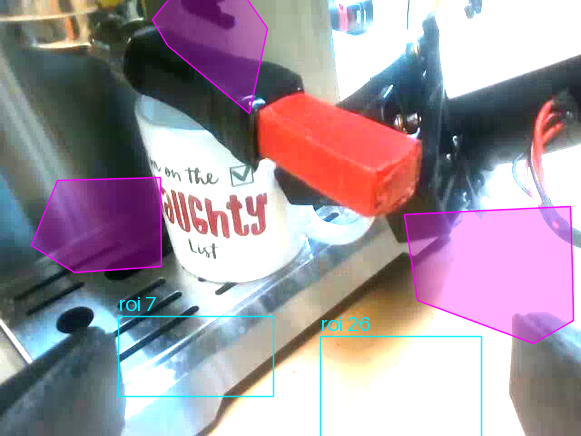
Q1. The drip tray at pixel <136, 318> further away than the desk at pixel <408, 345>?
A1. no

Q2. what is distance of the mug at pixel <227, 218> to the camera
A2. 10.9 inches

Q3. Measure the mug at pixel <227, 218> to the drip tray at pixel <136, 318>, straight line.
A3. 2.9 inches

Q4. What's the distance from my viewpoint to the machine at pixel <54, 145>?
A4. 12.0 inches

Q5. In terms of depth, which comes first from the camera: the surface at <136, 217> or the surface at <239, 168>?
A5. the surface at <239, 168>

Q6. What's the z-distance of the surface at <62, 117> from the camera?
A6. 11.8 inches

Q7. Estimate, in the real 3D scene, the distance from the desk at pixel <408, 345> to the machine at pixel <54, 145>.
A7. 9.3 inches

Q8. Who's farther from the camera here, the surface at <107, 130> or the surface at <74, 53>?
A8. the surface at <107, 130>

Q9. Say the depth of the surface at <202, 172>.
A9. 10.3 inches

